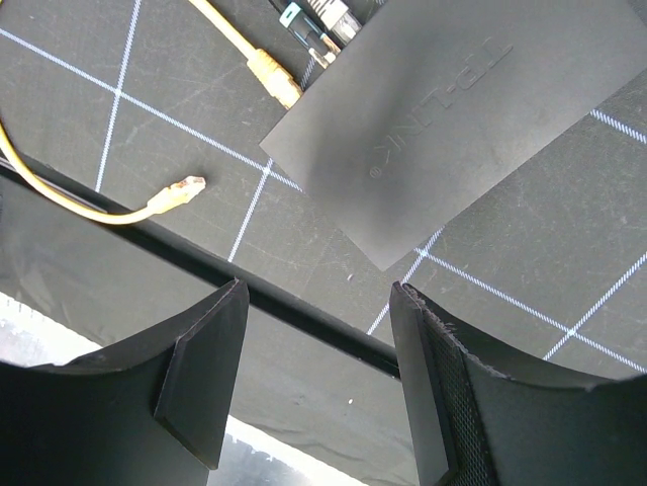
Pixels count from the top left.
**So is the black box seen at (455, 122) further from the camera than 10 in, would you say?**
no

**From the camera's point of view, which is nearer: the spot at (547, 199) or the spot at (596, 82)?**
the spot at (596, 82)

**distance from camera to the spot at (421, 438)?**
4.2 in

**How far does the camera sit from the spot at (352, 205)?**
8.4 in

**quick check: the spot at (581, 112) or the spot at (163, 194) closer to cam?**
the spot at (581, 112)

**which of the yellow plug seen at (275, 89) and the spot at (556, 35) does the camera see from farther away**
the yellow plug seen at (275, 89)

